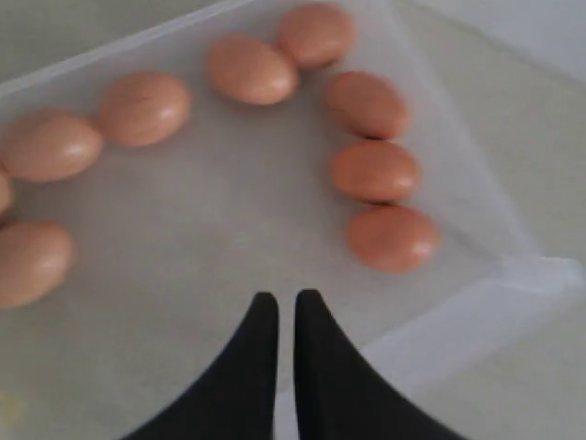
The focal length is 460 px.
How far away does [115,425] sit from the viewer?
0.979ft

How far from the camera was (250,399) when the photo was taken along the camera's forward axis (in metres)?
0.073

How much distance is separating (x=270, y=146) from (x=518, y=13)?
21.5 cm

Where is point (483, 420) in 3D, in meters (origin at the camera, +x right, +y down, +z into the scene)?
(0.135, 0.142, 0.338)

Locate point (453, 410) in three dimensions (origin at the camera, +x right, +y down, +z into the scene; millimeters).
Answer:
(112, 133, 333)

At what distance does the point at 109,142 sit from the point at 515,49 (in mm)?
327

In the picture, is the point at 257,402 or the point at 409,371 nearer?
the point at 257,402

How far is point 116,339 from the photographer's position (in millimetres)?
299

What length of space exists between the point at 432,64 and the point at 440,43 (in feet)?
0.066

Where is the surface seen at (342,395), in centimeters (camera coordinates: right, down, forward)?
(0.8, 2.7, 7.4)

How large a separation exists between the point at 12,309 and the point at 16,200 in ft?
0.221

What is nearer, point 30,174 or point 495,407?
point 30,174

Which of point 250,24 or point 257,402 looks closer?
point 257,402

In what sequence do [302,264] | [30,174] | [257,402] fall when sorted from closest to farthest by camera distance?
[257,402] < [30,174] < [302,264]

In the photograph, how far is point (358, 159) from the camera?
0.292 metres

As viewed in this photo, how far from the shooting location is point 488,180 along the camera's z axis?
0.361 metres

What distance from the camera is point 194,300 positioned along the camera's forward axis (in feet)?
1.015

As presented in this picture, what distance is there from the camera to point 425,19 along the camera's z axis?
1.204 feet

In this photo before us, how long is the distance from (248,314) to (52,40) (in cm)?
28.8

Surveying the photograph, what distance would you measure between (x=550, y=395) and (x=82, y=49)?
41.4 centimetres

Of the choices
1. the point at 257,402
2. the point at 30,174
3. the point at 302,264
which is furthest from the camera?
the point at 302,264

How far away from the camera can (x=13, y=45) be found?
0.299 meters

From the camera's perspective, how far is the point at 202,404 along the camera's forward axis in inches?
2.80
